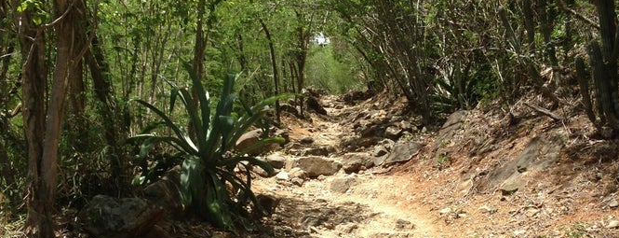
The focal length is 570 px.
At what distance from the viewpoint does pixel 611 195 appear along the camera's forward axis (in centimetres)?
473

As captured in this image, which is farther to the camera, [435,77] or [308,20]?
[308,20]

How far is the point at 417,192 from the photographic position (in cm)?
718

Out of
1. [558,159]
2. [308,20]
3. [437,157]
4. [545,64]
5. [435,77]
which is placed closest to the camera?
[558,159]

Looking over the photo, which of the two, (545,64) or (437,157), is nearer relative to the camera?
(545,64)

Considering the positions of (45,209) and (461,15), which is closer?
(45,209)

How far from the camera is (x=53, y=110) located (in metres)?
3.52

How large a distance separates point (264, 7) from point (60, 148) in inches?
331

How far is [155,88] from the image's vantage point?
6.91 meters

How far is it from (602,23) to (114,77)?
4617 mm

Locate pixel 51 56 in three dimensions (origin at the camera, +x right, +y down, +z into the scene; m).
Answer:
(-2.04, -0.49, 4.51)

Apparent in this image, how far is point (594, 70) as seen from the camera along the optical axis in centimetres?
539

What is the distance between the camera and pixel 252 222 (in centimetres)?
543

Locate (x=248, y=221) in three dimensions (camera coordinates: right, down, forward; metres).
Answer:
(-0.57, 0.95, 5.33)

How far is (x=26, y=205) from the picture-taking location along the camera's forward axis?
371 centimetres

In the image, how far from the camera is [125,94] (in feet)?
18.5

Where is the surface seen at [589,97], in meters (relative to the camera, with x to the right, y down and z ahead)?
(2.65, -0.20, 5.45)

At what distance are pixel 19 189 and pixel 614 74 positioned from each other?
16.8 feet

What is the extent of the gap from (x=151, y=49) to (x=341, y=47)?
18.5 m

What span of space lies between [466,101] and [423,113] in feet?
3.23

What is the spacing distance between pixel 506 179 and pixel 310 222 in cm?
209

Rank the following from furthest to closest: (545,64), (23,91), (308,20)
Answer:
(308,20), (545,64), (23,91)

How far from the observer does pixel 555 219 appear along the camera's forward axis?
15.8 feet
